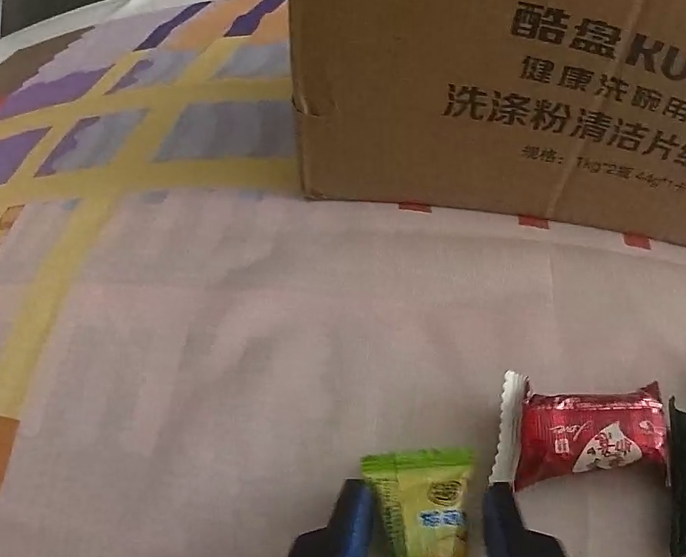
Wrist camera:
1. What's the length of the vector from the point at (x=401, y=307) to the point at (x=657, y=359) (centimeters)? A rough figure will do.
around 10 cm
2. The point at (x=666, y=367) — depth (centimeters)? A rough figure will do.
around 14 cm
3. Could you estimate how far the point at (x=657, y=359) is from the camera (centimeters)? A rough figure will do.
around 14 cm
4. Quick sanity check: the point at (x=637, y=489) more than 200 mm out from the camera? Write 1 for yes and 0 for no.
0
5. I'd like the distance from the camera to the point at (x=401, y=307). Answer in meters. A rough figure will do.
around 0.16 m
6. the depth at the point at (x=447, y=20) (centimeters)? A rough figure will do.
around 13 cm
